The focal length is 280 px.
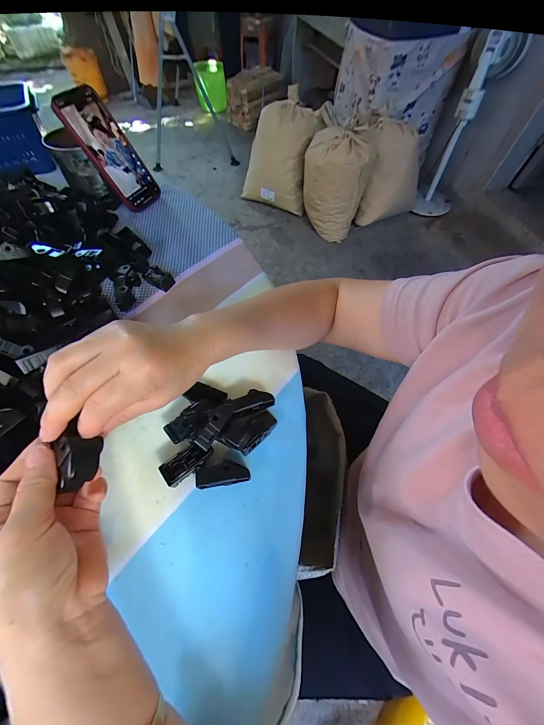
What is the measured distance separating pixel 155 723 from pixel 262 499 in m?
0.141

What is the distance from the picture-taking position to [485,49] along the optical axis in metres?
1.415

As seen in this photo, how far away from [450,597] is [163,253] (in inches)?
19.77

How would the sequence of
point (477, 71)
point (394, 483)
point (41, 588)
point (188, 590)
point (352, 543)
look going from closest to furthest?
point (41, 588), point (188, 590), point (394, 483), point (352, 543), point (477, 71)

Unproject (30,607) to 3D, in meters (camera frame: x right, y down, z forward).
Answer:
(-0.119, 0.121, 0.136)

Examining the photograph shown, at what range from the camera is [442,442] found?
22.3 cm

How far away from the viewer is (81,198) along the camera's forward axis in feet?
1.433

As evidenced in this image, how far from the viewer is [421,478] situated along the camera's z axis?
0.781 feet

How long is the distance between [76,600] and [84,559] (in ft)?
0.077

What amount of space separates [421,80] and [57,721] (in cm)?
254.2

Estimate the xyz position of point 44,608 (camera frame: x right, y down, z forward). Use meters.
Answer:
(-0.115, 0.124, 0.139)

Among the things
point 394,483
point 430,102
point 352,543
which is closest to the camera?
point 394,483

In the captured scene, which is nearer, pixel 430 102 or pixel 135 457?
pixel 135 457

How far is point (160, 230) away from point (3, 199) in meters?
0.201

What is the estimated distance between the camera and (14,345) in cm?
28.2

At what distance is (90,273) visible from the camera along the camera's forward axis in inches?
15.26

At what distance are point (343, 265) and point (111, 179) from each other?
1421 mm

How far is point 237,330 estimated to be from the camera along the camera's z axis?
26.7cm

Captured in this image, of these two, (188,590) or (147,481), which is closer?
(188,590)

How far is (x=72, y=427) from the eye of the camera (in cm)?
18.5

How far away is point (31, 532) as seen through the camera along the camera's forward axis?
0.495 ft

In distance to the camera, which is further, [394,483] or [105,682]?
[394,483]

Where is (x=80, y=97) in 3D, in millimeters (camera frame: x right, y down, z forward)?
(-283, -392, 407)
